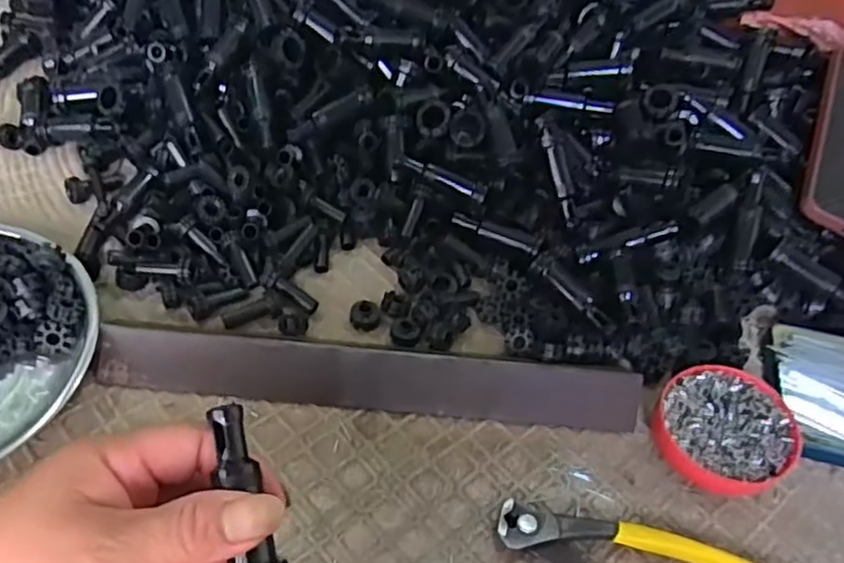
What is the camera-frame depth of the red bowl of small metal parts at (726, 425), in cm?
39.8
